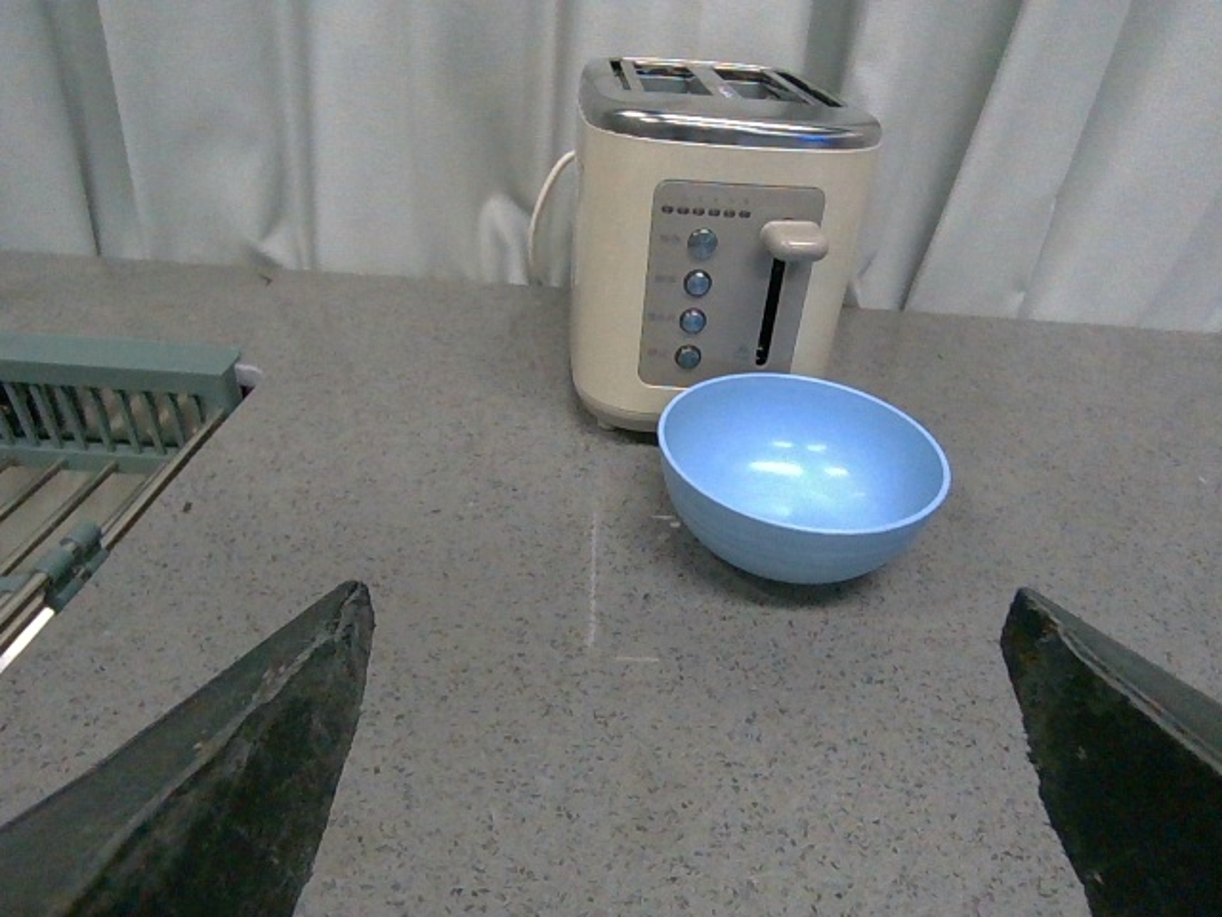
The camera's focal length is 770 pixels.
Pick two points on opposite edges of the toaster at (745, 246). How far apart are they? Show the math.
Real span ≈ 14.9 cm
Edge pixels: (573, 240), (852, 251)
Span in the image = √((852 - 573)² + (251 - 240)²) = 279 px
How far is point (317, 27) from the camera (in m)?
0.568
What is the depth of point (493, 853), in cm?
24.6
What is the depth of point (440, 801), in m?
0.260
